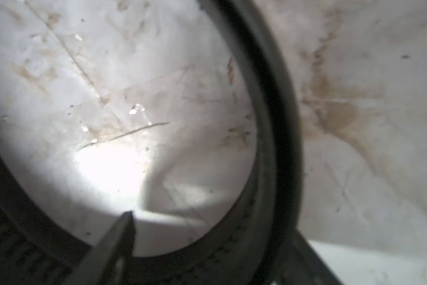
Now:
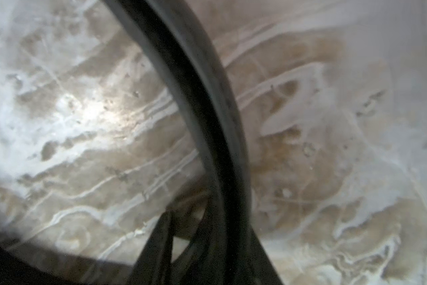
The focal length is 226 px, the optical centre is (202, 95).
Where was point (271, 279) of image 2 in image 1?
on the gripper
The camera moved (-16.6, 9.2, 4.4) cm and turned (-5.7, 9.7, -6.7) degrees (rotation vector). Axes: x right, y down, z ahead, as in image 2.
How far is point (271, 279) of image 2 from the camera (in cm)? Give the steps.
In image 1: it moves with the camera, so can't triangulate
Depth: about 6.2 cm
